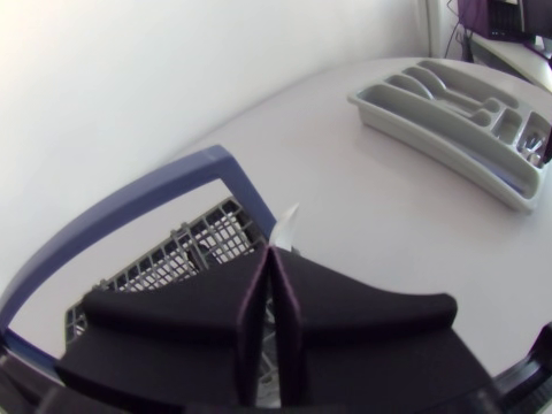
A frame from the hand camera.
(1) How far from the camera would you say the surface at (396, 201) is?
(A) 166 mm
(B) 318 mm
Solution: B
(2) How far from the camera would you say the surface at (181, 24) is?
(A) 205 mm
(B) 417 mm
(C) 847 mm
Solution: B
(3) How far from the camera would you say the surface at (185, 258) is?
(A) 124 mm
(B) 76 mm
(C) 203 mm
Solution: C
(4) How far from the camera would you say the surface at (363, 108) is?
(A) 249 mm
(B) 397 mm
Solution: B
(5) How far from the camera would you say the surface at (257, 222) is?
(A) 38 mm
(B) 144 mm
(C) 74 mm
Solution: B
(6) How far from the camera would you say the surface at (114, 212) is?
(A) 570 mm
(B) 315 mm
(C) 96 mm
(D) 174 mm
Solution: C
